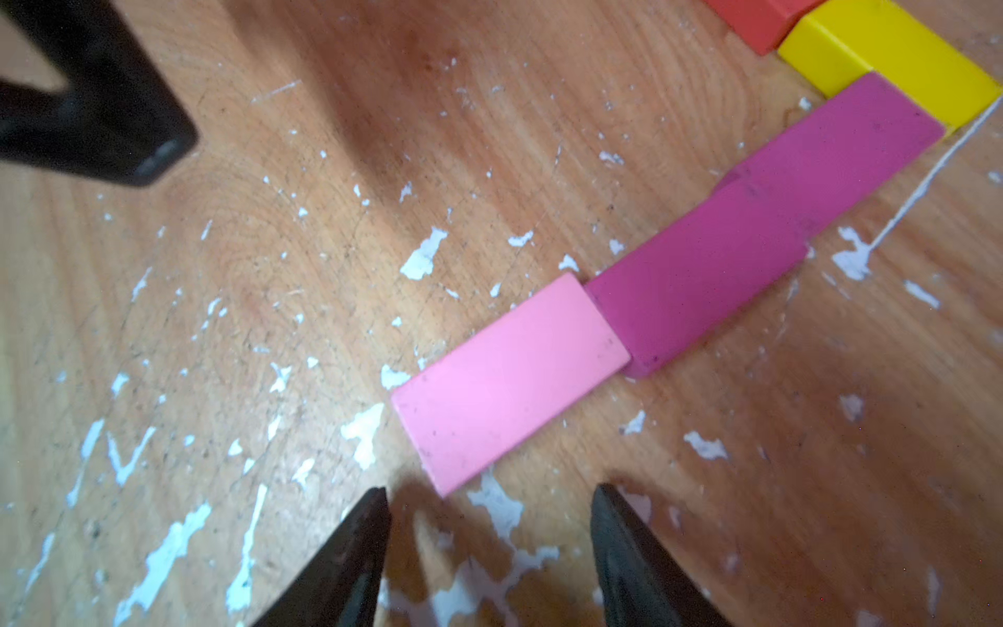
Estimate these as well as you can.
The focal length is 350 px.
what is distance of the yellow block at x=854, y=37 to the camera
A rough figure will do. 121 millimetres.
What's the real length of the skewed light pink block at x=548, y=351, longest dimension? A rough figure will do. 61 millimetres.
Give me the width of the skewed light pink block at x=548, y=351, please. A rough figure will do. 29 millimetres.
What's the z-distance of the skewed light pink block at x=548, y=351 from the camera? A rough figure will do. 99 millimetres.
Report the depth value at the red block at x=764, y=35. A rough figure will do. 132 millimetres.
